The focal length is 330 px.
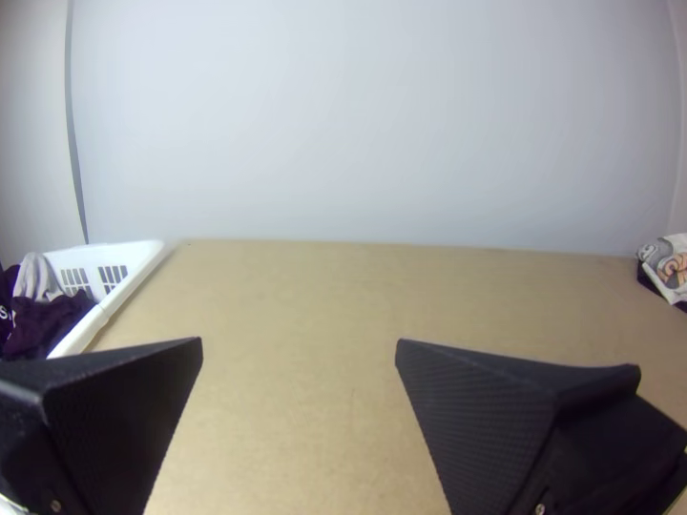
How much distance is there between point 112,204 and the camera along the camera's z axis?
666mm

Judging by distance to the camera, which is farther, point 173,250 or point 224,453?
point 173,250

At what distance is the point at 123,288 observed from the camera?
0.359 m

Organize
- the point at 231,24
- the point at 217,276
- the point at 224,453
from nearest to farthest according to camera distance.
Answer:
1. the point at 224,453
2. the point at 217,276
3. the point at 231,24

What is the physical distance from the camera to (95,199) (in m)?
0.658

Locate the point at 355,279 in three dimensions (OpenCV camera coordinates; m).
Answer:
(0.017, 0.031, 0.463)

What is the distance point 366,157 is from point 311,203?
0.494ft

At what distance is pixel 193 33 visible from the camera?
0.522 meters

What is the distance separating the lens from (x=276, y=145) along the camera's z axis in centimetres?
63.2

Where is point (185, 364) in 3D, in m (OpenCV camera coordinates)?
(-0.046, 0.032, 0.085)

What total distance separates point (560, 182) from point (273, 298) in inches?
28.36

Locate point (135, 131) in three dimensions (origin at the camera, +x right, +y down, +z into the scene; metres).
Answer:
(-0.461, -0.295, 0.600)

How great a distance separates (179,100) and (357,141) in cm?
38.8

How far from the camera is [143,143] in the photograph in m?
0.612

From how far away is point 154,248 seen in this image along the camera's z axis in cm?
47.6

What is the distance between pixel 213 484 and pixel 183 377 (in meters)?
0.158

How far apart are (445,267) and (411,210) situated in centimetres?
21.3

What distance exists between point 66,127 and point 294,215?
2.151 ft

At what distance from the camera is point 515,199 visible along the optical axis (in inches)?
26.94

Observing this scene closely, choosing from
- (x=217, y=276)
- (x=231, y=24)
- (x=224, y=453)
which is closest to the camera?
(x=224, y=453)

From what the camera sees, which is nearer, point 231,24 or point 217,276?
point 217,276

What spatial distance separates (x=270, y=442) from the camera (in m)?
0.217

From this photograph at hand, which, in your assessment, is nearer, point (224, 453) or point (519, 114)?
point (224, 453)
